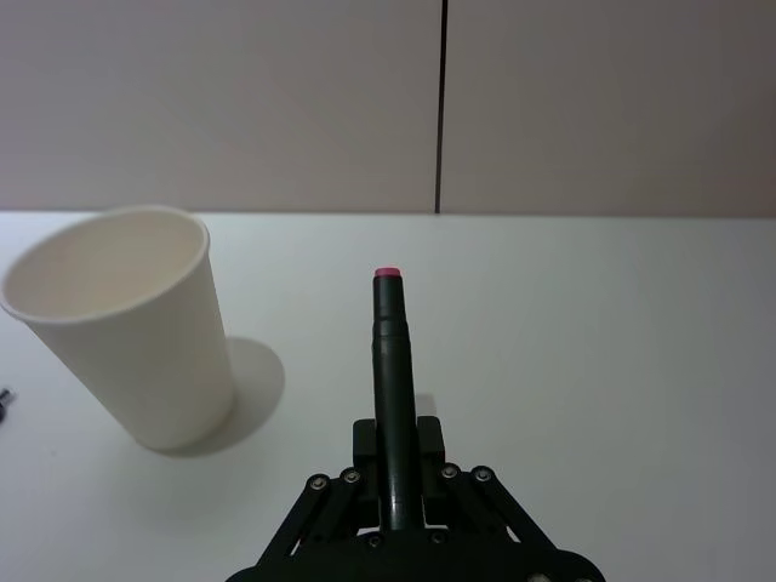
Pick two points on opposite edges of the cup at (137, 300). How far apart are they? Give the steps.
Physical size ≈ 12.8 cm
Endpoints: (65, 228), (233, 395)
Size in pixels = √((233 − 65)² + (395 − 228)²) = 237 px
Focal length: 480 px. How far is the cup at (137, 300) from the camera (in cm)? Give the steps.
Depth = focal length × physical size / size in pixels = 480 × 12.8 / 237 = 25.9 cm
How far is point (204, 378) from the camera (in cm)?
25.4
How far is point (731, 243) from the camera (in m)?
0.411
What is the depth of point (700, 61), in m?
0.352
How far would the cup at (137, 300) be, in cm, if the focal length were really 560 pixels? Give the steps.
Depth = focal length × physical size / size in pixels = 560 × 12.8 / 237 = 30.2 cm
